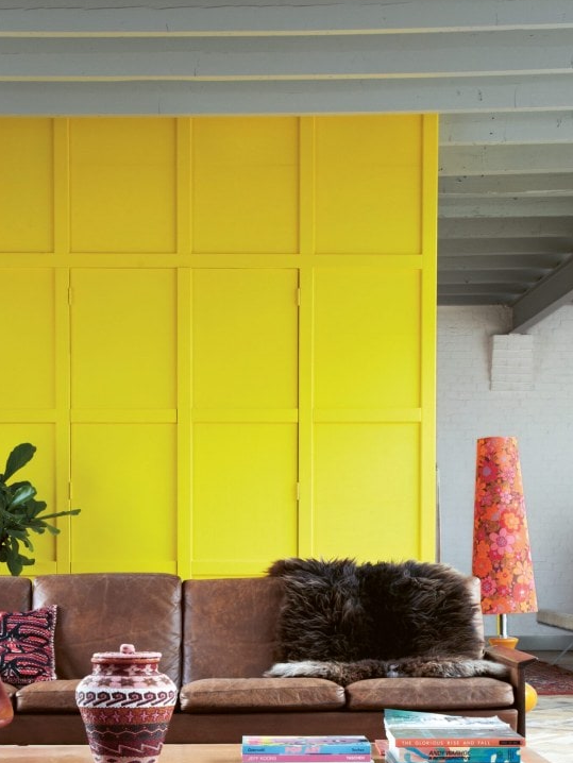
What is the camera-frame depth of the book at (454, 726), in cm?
279.7
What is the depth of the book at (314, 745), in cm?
277.0
